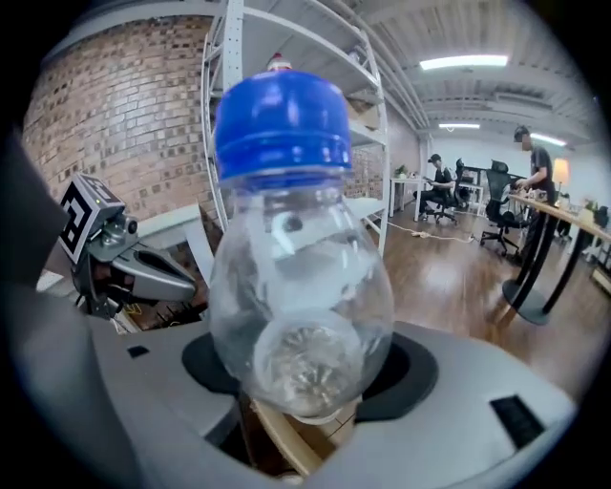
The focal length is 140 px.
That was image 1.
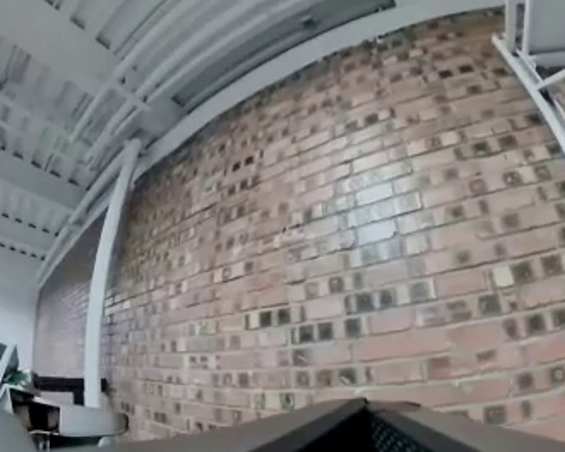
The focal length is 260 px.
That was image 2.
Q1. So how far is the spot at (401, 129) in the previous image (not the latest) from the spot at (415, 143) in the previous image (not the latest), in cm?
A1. 153 cm

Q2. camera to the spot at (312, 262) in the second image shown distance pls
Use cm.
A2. 76 cm

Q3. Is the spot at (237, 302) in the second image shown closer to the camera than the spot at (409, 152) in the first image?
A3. yes

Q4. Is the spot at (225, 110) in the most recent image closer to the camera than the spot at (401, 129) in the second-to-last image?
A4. yes

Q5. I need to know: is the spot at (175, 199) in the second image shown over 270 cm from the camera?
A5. no

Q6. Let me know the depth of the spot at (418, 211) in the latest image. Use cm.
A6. 62 cm

